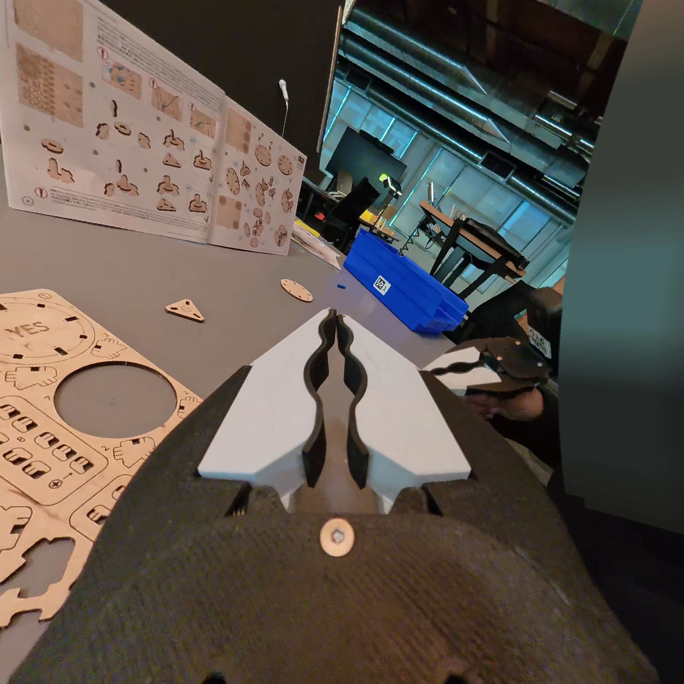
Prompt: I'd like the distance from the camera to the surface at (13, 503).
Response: About 4.1 inches.

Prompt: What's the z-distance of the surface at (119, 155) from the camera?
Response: 10.7 inches, roughly.

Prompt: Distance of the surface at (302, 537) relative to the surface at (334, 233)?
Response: I get 110.5 inches.

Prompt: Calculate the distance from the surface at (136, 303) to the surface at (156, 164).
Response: Approximately 7.0 inches.

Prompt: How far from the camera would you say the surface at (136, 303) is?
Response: Somewhere near 8.7 inches.

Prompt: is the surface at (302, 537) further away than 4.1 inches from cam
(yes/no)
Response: no

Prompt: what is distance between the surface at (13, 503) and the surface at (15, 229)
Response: Looks like 8.4 inches.

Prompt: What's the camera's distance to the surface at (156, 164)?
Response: 11.8 inches, roughly.

